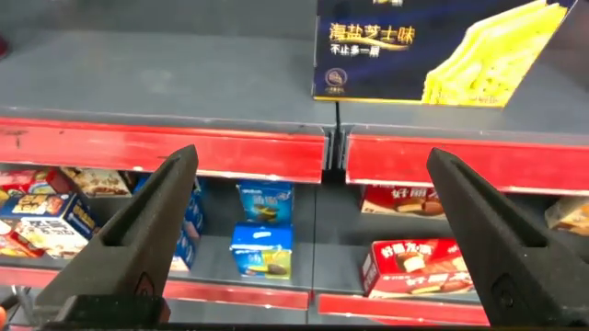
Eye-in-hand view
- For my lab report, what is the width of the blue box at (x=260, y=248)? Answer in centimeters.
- 9.6 cm
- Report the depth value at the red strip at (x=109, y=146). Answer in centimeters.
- 25.4 cm
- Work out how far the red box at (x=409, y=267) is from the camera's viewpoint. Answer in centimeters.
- 46.8 cm
